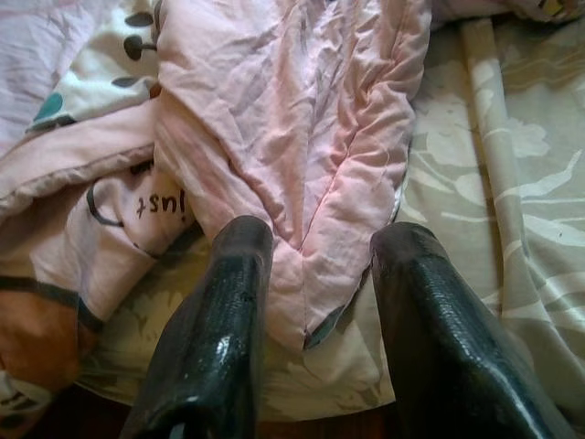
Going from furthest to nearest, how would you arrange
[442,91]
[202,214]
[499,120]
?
[442,91] > [499,120] > [202,214]

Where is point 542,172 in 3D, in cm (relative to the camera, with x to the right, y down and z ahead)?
(19.3, -3.6, 28.5)

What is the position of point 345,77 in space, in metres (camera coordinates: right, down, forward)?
(0.041, -0.114, 0.296)

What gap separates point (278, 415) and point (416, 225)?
30.1 cm

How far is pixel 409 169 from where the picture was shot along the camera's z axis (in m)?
0.289

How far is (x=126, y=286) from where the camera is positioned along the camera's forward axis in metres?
0.250

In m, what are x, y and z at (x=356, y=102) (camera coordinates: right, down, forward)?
(0.049, -0.092, 0.293)

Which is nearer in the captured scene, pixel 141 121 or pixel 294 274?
pixel 294 274

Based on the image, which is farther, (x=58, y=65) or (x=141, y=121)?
(x=58, y=65)

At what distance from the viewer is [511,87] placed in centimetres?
32.7

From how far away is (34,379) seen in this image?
0.807ft

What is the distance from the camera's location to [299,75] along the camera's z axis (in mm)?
278

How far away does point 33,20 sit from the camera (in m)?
0.392

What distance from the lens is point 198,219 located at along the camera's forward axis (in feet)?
0.754

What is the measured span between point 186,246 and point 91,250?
2.44 inches

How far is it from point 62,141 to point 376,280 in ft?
0.828

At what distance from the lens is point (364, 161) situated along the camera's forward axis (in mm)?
275

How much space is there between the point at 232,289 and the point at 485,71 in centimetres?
33.2

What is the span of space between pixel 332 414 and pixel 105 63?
343mm

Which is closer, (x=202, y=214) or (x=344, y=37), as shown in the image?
(x=202, y=214)

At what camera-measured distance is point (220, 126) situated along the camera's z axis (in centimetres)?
23.4

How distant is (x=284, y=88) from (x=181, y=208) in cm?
11.6

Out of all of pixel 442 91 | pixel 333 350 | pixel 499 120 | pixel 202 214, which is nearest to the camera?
pixel 202 214
